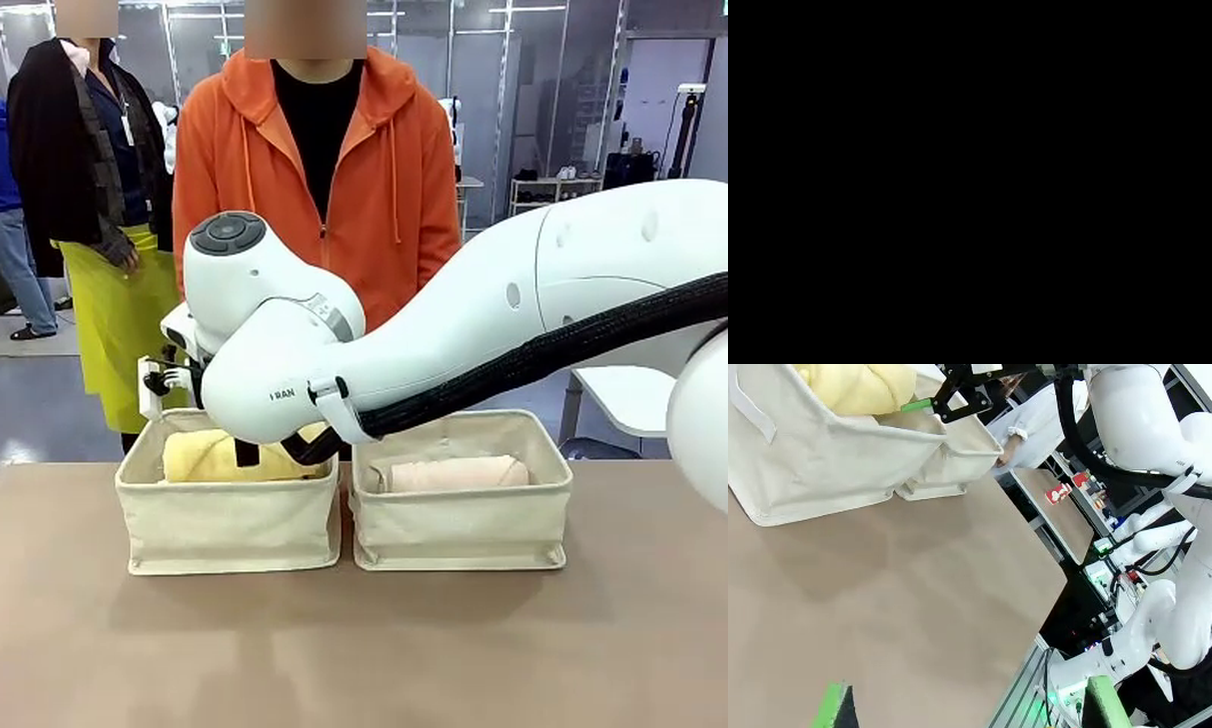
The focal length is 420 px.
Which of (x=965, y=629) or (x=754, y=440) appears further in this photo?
(x=965, y=629)

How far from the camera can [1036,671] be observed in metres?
0.979

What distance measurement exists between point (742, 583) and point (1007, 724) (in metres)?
0.599

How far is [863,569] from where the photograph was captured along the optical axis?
1.535ft

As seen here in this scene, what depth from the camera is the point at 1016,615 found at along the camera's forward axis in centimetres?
72.0

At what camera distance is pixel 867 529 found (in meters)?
0.524

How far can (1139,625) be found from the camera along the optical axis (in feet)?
3.005

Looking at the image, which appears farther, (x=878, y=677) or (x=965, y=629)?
(x=965, y=629)

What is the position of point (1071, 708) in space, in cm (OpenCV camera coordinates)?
(25.0, 39.1, 93.5)

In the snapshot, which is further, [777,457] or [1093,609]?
[1093,609]

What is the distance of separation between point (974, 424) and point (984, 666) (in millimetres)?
537

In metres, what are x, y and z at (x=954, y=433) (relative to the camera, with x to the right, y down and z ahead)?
(-0.034, -0.245, 0.878)

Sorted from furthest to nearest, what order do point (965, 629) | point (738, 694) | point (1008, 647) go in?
1. point (1008, 647)
2. point (965, 629)
3. point (738, 694)

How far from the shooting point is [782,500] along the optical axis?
0.378 m

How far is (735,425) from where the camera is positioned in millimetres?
365

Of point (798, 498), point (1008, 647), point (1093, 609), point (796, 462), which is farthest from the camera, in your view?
point (1093, 609)

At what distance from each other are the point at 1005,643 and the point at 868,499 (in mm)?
298

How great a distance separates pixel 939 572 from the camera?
60.1 cm

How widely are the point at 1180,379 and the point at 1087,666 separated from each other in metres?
3.813

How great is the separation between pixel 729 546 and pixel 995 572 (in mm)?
508

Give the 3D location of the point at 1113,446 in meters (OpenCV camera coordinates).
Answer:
(0.160, -0.114, 0.438)

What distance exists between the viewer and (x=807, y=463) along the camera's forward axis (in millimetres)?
355

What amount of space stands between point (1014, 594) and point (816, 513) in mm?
433
